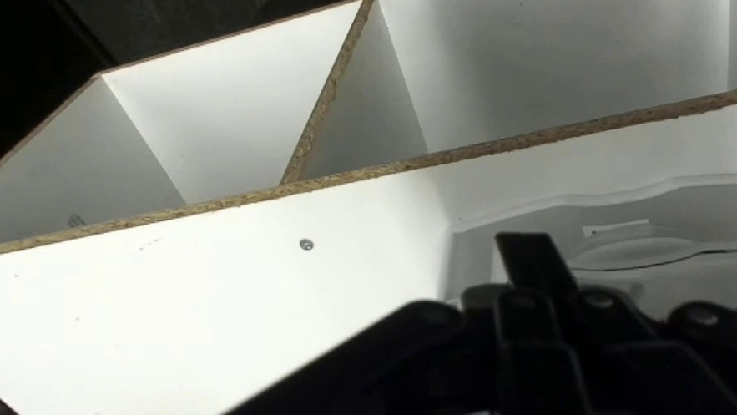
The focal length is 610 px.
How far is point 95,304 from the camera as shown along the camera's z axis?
15.68 inches

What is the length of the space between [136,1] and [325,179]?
989 mm

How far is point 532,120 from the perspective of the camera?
0.612 m

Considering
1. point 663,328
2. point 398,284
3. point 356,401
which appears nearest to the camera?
point 356,401

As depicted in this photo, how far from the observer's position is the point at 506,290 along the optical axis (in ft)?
0.423

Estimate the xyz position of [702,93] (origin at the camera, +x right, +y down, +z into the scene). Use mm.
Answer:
(311, -107, 557)

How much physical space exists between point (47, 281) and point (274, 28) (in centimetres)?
31.0

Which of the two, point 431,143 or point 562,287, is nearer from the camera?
point 562,287

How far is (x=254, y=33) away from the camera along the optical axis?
596 millimetres

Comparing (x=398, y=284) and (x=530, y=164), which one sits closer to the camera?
(x=530, y=164)

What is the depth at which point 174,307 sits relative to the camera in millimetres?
390

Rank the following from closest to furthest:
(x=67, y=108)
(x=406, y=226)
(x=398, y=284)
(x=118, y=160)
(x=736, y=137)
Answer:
1. (x=736, y=137)
2. (x=406, y=226)
3. (x=398, y=284)
4. (x=67, y=108)
5. (x=118, y=160)

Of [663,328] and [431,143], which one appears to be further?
[431,143]

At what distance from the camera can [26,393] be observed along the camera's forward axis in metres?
0.479

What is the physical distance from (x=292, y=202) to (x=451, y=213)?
0.271ft

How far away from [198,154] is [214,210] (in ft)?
1.247

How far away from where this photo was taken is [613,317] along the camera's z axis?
0.384 ft

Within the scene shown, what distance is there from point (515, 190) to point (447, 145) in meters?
0.354

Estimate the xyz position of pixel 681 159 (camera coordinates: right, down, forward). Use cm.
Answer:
(14.3, -2.2, 27.2)

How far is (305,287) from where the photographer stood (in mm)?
361

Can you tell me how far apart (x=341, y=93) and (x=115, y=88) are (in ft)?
1.127

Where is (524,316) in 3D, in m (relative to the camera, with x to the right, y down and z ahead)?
(0.031, 0.022, 0.118)

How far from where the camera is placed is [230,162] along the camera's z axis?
2.282 feet
